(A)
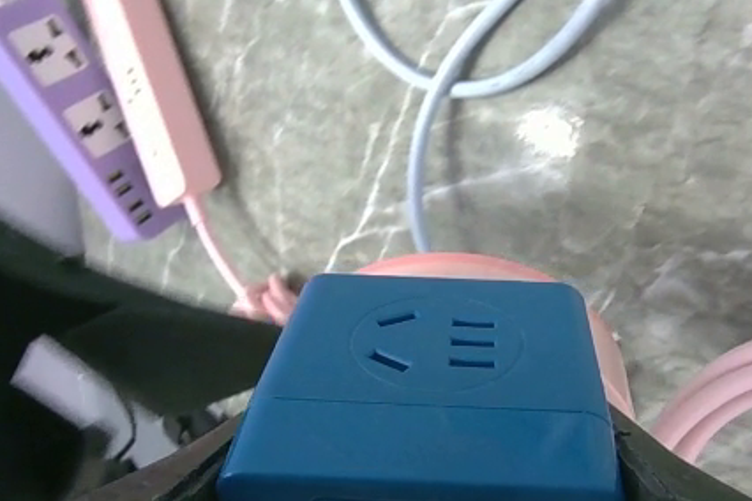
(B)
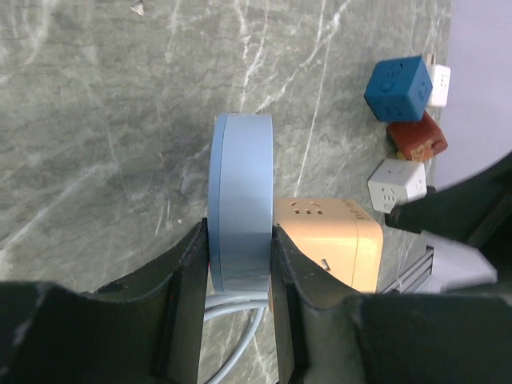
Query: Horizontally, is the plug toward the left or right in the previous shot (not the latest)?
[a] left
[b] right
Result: [a] left
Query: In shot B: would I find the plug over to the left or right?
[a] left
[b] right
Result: [b] right
